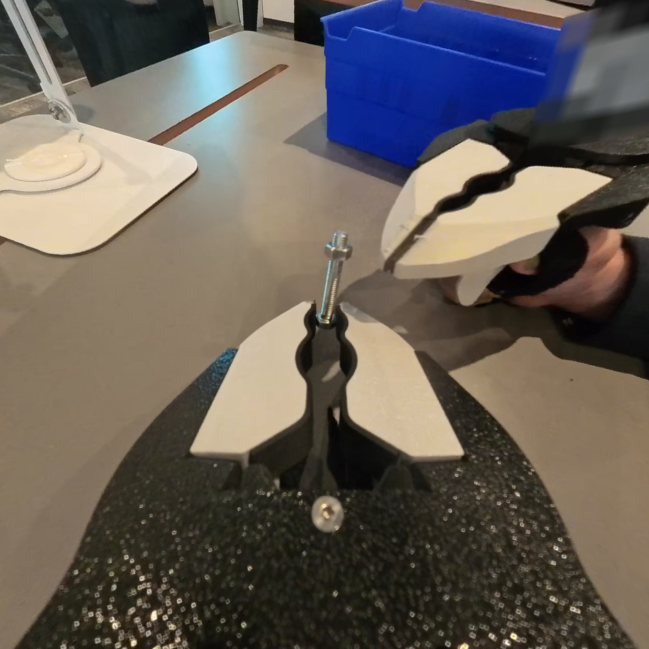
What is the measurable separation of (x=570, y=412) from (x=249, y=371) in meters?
0.202

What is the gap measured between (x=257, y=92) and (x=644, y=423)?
559 mm

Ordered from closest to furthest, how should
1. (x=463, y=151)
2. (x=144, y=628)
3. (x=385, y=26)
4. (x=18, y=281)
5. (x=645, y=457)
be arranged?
(x=144, y=628)
(x=463, y=151)
(x=645, y=457)
(x=18, y=281)
(x=385, y=26)

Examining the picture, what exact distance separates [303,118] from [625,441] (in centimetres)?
46.3

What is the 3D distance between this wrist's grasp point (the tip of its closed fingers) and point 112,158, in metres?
0.300

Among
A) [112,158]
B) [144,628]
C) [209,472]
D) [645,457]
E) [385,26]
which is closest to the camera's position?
[144,628]

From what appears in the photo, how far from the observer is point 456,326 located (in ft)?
0.662

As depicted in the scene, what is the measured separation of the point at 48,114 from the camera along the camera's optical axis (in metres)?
0.306

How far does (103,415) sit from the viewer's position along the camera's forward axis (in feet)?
0.488

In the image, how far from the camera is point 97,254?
211mm

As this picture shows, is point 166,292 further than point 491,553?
Yes

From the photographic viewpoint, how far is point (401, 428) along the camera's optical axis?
0.069 meters

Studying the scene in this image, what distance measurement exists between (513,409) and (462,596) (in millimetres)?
162

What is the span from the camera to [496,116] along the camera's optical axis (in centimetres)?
14.4

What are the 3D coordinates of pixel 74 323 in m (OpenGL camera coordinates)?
(-0.162, 0.000, -0.177)

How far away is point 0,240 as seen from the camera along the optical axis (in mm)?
212

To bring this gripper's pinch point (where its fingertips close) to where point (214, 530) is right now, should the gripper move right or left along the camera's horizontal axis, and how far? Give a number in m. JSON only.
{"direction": "left", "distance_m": 0.020}

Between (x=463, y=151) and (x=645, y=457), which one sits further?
(x=645, y=457)

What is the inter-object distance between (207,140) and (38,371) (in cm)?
29.3

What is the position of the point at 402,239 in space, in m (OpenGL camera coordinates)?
(0.028, 0.031, -0.098)

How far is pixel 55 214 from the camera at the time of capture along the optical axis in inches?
8.88

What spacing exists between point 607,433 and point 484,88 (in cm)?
28.0

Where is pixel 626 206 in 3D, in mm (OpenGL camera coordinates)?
(107, 42, -96)

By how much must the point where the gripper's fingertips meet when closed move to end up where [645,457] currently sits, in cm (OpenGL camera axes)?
(18.8, -8.7, -1.6)

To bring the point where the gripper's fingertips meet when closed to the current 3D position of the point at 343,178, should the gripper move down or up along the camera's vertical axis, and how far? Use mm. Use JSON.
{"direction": "up", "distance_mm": 150}

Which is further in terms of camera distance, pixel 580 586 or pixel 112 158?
pixel 112 158

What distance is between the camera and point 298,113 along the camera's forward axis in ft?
1.251
